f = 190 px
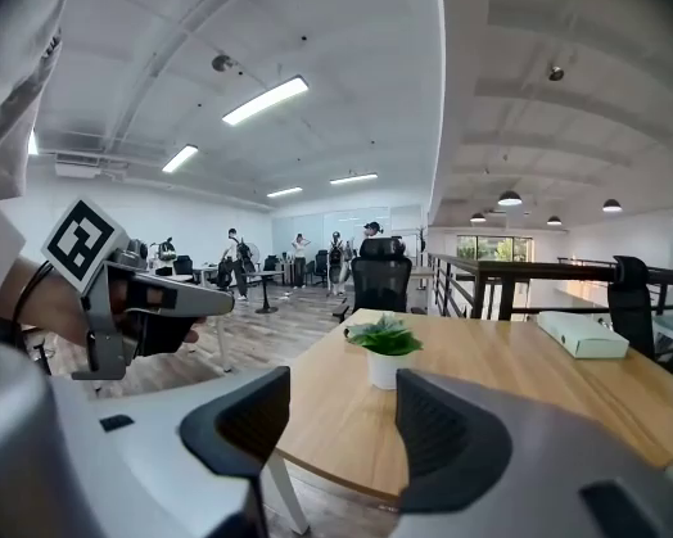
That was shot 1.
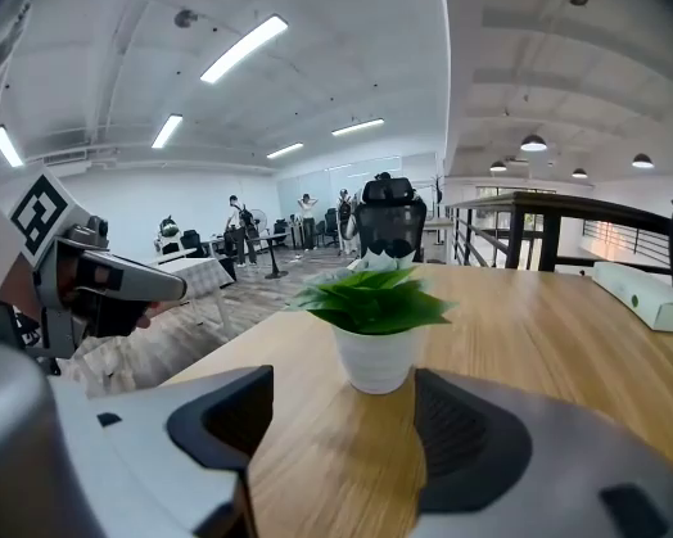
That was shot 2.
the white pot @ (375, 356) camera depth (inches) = 6.6
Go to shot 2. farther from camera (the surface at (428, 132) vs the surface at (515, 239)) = surface at (428, 132)
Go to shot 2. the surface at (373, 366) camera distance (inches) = 6.8
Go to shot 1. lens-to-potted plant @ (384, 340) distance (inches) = 14.1
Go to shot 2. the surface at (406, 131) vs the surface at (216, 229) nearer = surface at (406, 131)
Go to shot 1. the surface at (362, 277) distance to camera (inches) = 63.4
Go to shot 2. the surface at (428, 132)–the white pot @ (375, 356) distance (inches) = 211.7
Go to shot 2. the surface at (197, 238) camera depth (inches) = 168.9
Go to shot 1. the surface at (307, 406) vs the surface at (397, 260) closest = surface at (307, 406)
